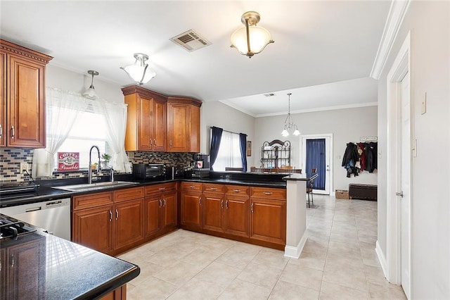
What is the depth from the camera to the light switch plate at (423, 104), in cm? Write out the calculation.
Opposite edges: (424, 92), (423, 114)
True size across the view ~ 12.9 cm
Apparent size = sqrt((424 - 423)**2 + (114 - 92)**2) = 22 px
Focal length ~ 220 px
Distance = focal length * true size / apparent size = 220 * 12.9 / 22 = 129.0 cm
